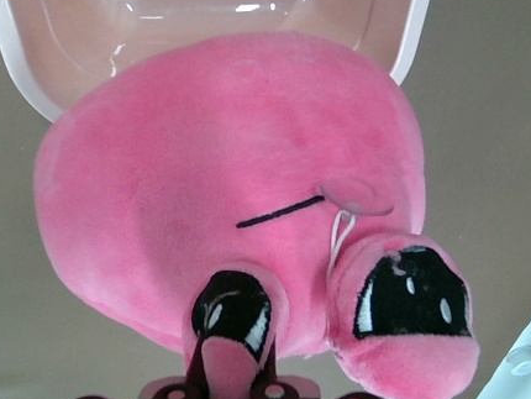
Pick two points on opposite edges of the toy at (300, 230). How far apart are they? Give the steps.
Actual span ≈ 15.2 cm
Edge pixels: (85, 300), (424, 190)
Span in the image = √((424 - 85)² + (300 - 190)²) = 356 px
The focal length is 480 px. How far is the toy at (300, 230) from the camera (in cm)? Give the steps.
Depth = focal length · actual span / span in the image = 480 · 15.2 / 356 = 20.5 cm
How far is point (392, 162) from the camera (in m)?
0.200
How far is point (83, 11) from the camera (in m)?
0.354
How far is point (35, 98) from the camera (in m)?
0.262
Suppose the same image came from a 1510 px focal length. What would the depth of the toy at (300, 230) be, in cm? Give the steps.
Depth = focal length · actual span / span in the image = 1510 · 15.2 / 356 = 64.5 cm
